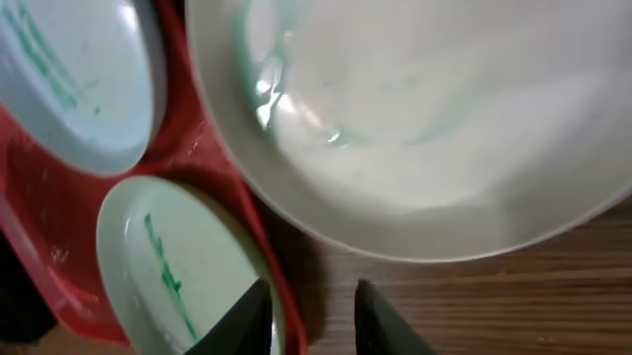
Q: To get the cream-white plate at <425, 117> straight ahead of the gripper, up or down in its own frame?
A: up
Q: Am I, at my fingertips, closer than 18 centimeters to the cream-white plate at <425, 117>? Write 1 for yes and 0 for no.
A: 1
